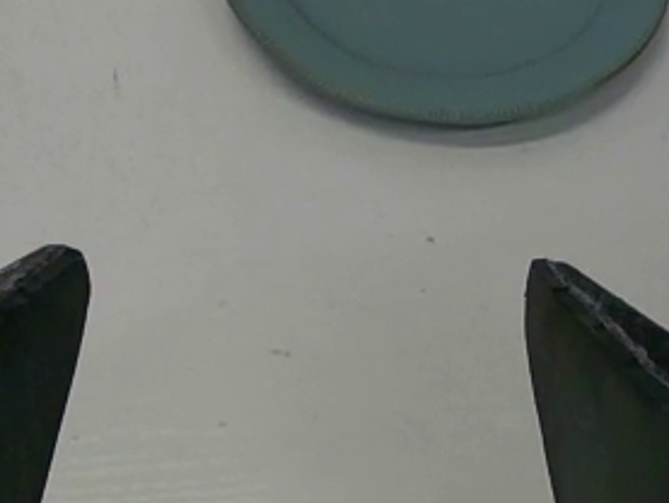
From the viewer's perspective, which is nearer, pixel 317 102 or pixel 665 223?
pixel 665 223

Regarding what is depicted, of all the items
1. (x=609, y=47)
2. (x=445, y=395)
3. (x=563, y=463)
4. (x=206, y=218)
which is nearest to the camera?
(x=563, y=463)

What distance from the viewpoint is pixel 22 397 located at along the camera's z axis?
0.12 m

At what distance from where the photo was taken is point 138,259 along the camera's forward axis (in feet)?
1.25

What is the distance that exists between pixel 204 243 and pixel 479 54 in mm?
151

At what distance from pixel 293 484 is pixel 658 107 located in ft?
0.76

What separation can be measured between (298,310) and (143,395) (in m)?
0.07

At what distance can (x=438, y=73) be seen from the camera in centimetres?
41.7

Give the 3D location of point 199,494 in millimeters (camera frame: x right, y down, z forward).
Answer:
(-47, 83, 336)

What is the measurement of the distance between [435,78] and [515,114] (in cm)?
3.8

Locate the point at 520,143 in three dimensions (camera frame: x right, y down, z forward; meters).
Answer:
(0.081, -0.047, 0.409)

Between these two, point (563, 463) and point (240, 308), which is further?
point (240, 308)

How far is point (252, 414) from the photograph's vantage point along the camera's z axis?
0.35 m

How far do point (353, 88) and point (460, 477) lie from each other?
0.17 m

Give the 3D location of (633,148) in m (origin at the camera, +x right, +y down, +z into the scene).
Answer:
(0.130, -0.045, 0.408)

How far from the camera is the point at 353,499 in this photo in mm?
336

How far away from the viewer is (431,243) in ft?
1.26

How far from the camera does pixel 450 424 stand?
349 millimetres

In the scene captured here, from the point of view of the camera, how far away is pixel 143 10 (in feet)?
1.47

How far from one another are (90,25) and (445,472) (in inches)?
10.29

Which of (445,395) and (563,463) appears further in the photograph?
(445,395)

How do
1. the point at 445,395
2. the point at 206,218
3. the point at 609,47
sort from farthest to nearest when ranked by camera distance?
the point at 609,47
the point at 206,218
the point at 445,395

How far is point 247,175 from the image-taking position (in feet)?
1.31
